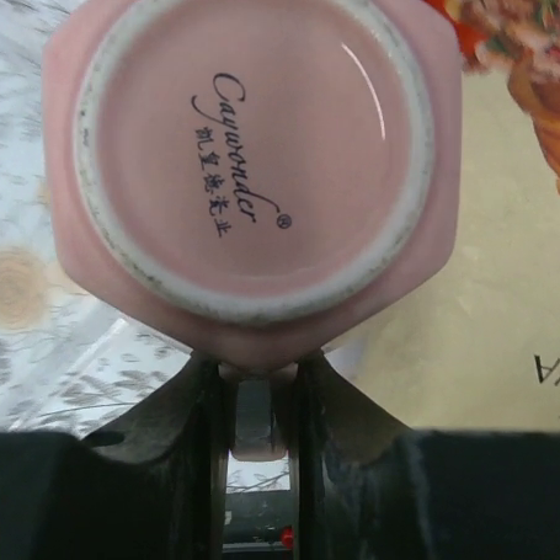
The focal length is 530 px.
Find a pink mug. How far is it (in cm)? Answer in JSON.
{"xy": [251, 90], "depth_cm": 8.5}
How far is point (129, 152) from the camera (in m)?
0.083
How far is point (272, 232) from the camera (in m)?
0.085
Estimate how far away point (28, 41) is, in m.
0.253
